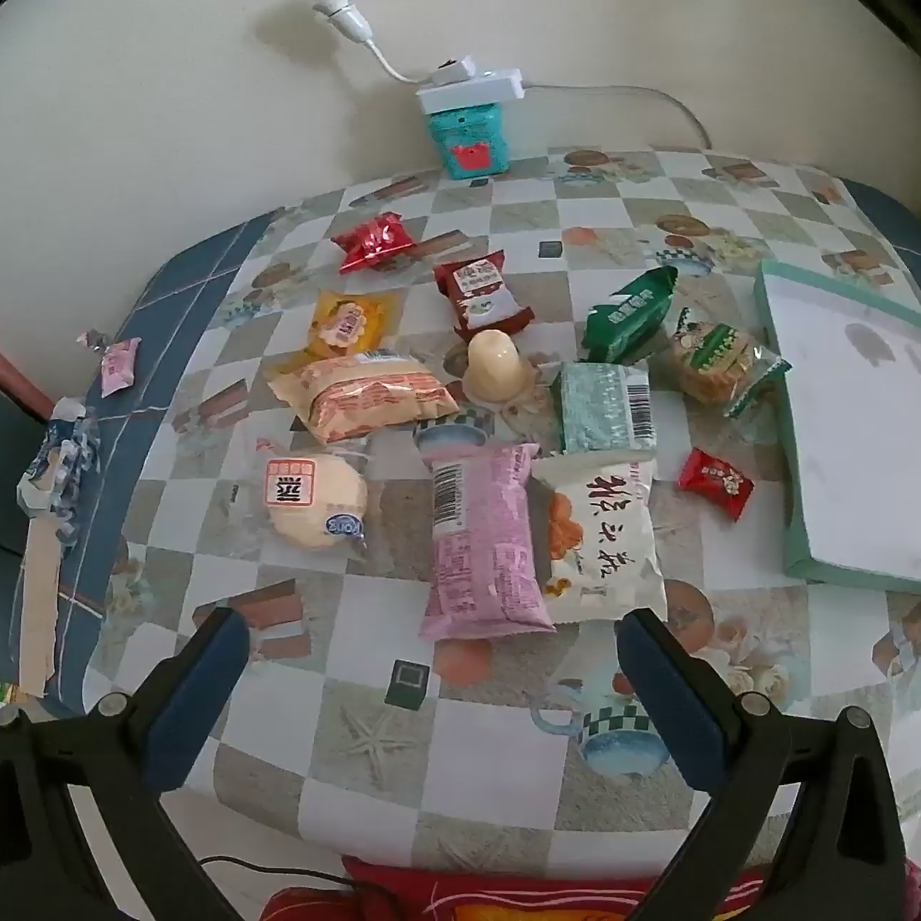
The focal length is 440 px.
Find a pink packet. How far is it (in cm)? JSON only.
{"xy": [486, 589], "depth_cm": 18.3}
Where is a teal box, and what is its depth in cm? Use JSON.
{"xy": [470, 135], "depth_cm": 35.3}
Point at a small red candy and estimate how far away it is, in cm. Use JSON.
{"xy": [706, 475], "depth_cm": 19.7}
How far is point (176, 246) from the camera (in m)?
0.585
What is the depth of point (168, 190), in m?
0.481
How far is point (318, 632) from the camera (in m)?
0.234
